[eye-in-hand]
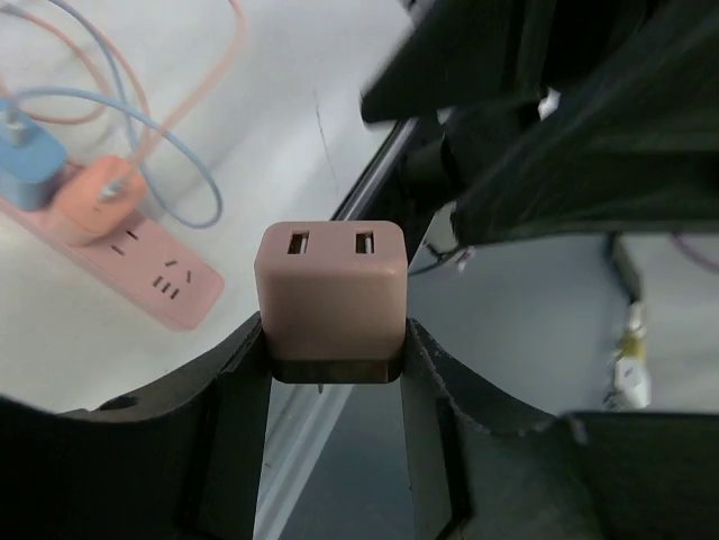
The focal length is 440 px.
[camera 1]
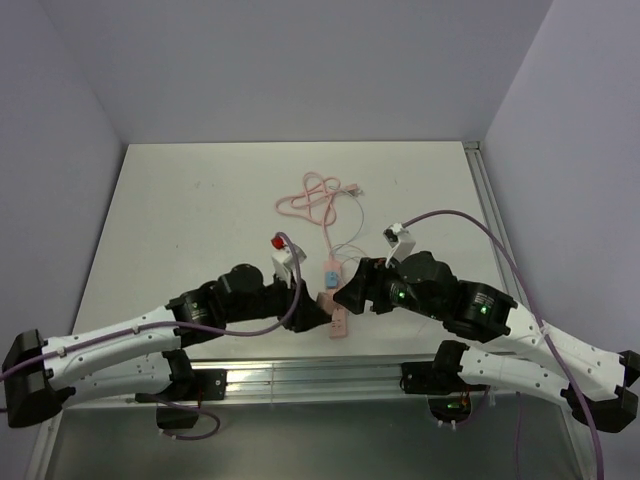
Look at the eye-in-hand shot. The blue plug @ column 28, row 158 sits eight inches from the camera.
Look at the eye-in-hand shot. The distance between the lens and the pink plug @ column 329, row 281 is four inches.
